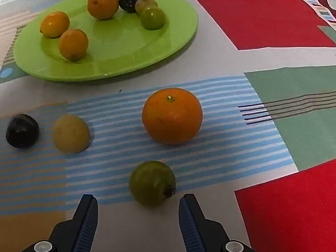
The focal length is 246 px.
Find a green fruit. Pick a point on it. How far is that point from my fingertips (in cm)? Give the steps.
Where the fingertips would meet: pixel (140, 202), depth ≈ 12.9 cm
Green fruit: pixel (151, 182), depth ≈ 13.6 cm
Forward = object depth − fingertip depth = 13.6 − 12.9 = 0.7 cm
Right of the fingertips ≈ 0.7 cm
Down from the fingertips ≈ -0.9 cm
Distance = √(forward² + right² + down²) = √(0.7² + 0.7² + (-0.9)²) = 1.3 cm
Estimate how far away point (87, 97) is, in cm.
21.5
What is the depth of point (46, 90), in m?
0.227
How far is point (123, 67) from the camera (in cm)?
20.6
